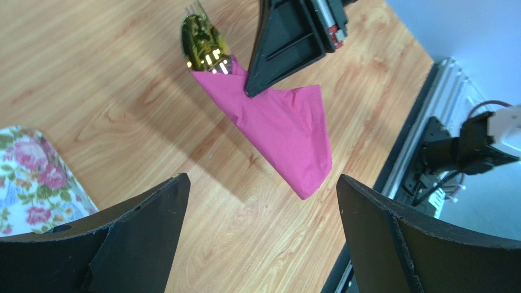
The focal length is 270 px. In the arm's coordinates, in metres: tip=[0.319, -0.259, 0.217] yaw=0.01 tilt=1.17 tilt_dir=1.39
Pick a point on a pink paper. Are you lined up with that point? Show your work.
Pink paper: at (279, 118)
Where the gripper would land if lowered straight down: (198, 201)
Gap right in the image ≈ 0.056 m
Gap up in the image ≈ 0.078 m
Image right, in the arm's axes = (cos(yaw), sin(yaw)) = (cos(0.01), sin(0.01)) = (1.000, 0.010)
Image up, in the arm's axes = (-sin(yaw), cos(yaw)) = (-0.010, 1.000)
Move = gap right · image right + gap up · image up = 0.056 · (1.000, 0.010) + 0.078 · (-0.010, 1.000) = (0.055, 0.079) m
New position = tip + move = (0.319, -0.259) + (0.055, 0.079) = (0.374, -0.180) m
Distance to move = √(0.055² + 0.079²) = 0.096 m
Lined up (within 0.02 m)? 0.096 ≥ 0.02, so no
